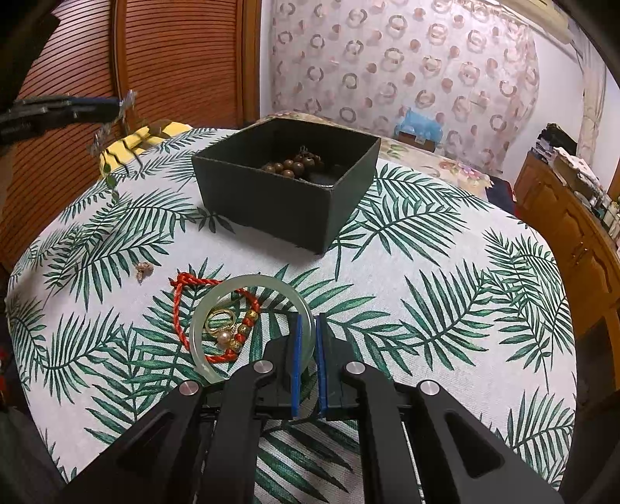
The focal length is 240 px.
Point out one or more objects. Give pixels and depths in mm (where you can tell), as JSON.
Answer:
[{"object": "red cord bracelet", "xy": [181, 298]}, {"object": "small gold earring", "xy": [143, 268], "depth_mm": 157}, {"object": "pale green jade bangle", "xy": [217, 306]}, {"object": "pearl", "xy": [221, 329], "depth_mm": 132}]

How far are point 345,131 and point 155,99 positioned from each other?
37.15 inches

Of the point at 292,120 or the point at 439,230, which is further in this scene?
the point at 292,120

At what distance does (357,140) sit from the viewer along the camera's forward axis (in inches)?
8.54

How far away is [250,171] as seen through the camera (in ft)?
0.494

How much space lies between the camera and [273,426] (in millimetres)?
99

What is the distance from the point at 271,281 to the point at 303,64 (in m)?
2.253

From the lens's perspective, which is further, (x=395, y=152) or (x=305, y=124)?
(x=395, y=152)

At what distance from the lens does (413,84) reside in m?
1.372

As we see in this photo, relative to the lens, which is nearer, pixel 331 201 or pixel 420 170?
pixel 331 201

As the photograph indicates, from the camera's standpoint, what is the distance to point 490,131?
4.186ft

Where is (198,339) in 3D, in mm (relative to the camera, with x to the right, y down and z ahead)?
(-64, 45, 122)

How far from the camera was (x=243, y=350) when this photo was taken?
0.414 ft

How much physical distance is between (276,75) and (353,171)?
2.320 meters

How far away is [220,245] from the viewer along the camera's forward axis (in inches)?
7.16

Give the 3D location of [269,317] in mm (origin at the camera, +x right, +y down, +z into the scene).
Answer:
(-24, 34, 142)

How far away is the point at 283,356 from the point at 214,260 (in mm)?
110

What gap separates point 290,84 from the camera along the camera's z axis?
175.4 centimetres
